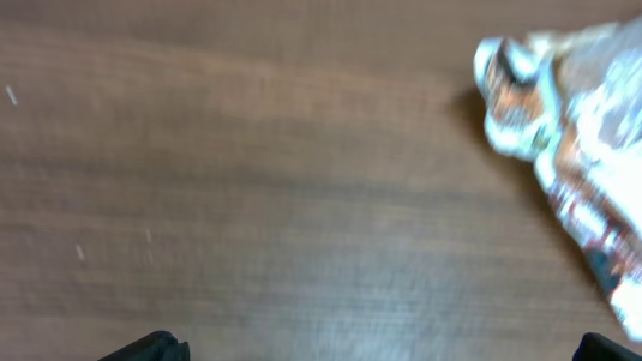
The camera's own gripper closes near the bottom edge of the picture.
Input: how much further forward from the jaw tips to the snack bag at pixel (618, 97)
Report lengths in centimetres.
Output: 12.2 cm.
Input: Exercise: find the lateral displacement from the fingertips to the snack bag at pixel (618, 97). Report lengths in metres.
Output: 0.121 m to the right.
